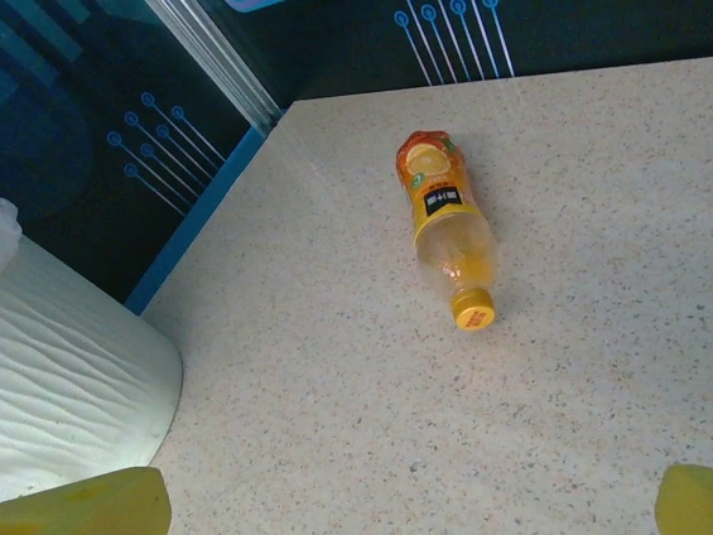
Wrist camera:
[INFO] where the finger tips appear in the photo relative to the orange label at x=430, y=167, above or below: below
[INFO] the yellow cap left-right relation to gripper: right
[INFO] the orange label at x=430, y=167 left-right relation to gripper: right
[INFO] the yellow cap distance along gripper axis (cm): 24.2
